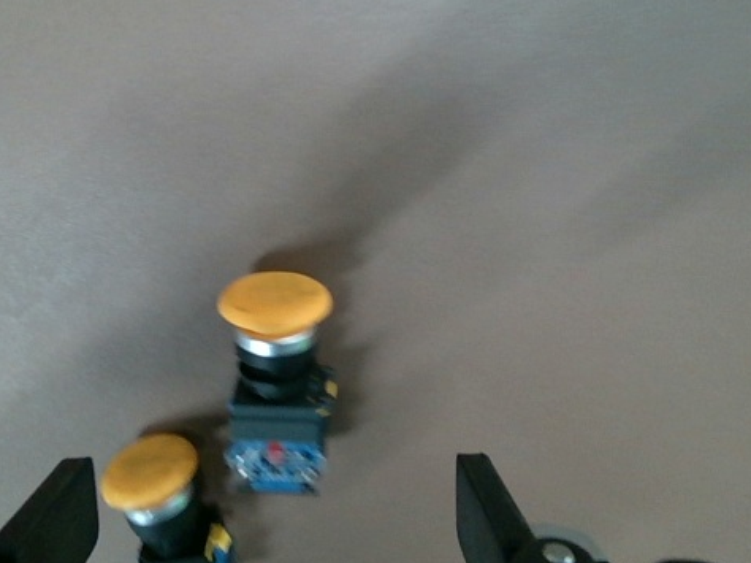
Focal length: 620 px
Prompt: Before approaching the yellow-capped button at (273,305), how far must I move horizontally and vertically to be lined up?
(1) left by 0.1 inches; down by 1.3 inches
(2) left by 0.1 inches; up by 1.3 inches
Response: 2

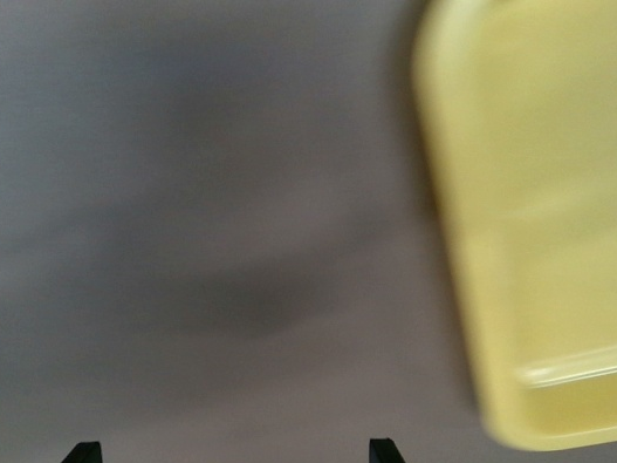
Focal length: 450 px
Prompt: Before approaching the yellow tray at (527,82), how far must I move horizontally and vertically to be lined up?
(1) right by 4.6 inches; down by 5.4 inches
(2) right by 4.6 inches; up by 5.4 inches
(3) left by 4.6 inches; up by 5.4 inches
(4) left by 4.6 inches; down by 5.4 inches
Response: 2

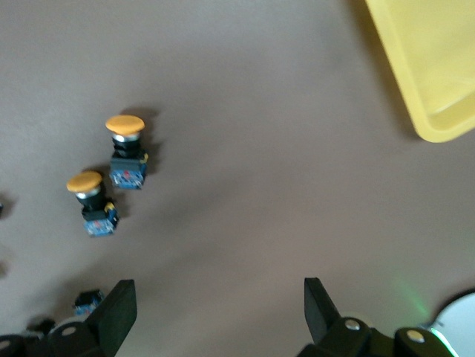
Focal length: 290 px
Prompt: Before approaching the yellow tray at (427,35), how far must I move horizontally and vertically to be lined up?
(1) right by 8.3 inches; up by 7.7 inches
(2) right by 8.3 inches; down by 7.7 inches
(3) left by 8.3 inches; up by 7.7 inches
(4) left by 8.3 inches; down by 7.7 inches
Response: 1

